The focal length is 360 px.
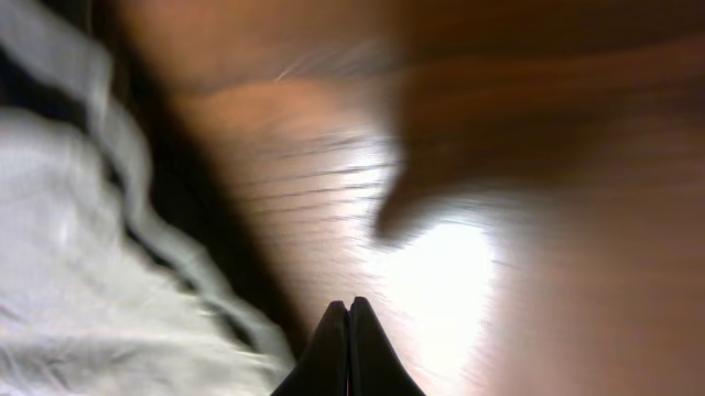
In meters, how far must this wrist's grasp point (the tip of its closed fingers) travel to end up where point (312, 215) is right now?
0.035

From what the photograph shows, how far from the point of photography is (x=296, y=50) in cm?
8.6

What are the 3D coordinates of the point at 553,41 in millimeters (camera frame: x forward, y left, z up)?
(69, -40, 30)

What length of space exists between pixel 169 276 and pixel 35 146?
2.66 inches

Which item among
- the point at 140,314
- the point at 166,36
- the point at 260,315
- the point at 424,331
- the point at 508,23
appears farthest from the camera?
the point at 140,314

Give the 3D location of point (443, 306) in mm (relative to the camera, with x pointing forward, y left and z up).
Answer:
(112, -30, -35)

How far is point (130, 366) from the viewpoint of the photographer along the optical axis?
0.599 feet

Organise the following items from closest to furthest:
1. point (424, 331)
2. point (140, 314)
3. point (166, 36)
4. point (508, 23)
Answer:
1. point (508, 23)
2. point (166, 36)
3. point (424, 331)
4. point (140, 314)

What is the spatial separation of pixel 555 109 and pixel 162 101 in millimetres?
104

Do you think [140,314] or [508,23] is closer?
[508,23]

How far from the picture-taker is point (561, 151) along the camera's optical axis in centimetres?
7.9

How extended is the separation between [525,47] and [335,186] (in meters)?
0.057

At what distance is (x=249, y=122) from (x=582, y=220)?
8.9 cm

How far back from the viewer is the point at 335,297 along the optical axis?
4.94 inches

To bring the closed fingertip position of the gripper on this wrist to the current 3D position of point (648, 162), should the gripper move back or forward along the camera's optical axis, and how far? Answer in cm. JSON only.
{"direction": "back", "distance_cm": 2.0}

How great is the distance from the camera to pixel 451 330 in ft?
0.381

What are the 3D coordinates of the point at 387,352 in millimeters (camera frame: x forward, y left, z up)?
(66, -7, -29)

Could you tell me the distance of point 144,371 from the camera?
0.180 metres

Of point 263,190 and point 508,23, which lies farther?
point 263,190

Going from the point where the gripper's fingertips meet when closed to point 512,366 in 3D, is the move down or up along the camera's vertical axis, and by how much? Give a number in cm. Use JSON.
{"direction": "down", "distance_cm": 2.1}

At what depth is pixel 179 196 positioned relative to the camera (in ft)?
0.407

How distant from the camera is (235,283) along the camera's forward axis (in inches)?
5.45

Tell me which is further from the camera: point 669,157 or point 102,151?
point 102,151

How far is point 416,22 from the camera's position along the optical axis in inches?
2.95

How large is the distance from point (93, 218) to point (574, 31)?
16.7 cm

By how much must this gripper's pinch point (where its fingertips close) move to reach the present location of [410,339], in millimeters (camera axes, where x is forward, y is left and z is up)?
(30, -22, -15)

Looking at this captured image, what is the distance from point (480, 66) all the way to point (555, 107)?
18 millimetres
